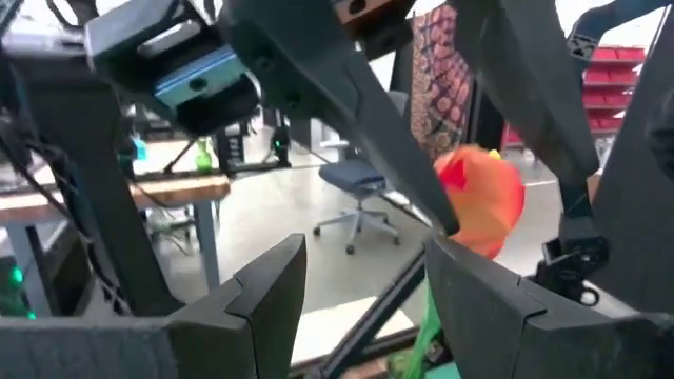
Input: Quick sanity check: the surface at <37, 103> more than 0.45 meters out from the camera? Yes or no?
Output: no
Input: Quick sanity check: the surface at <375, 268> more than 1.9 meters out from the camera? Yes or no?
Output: yes
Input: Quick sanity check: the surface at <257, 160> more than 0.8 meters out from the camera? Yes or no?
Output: yes
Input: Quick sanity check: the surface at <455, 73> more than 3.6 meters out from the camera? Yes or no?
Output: no
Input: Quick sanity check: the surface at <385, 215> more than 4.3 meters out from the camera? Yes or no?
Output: no
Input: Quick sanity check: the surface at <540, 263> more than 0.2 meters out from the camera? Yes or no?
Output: yes
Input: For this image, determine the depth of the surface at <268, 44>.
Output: The camera is separated from the surface at <268, 44> by 0.10 meters.
